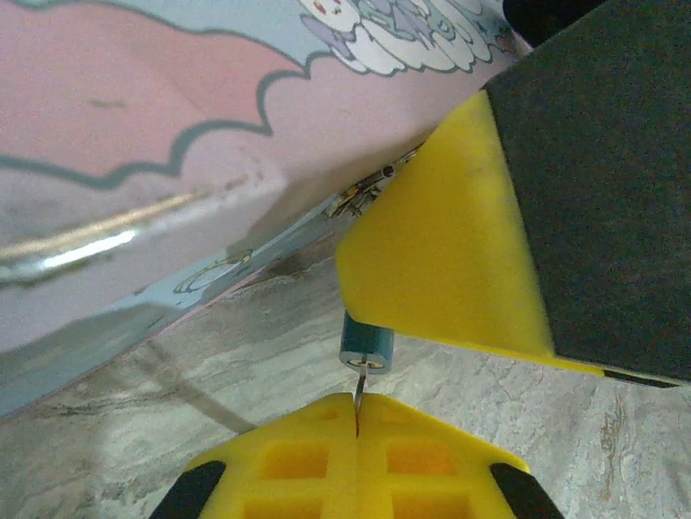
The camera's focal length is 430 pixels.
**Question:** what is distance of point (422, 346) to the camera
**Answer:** 156 mm.

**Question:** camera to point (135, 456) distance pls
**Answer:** 86 mm.

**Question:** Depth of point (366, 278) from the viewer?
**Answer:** 73 mm.

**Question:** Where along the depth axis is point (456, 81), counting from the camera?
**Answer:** 95 mm.

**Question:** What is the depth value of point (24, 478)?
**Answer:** 75 mm.

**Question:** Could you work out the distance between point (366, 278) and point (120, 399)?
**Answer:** 60 mm.

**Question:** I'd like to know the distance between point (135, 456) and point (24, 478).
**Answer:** 18 mm.

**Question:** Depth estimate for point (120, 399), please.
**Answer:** 89 mm.

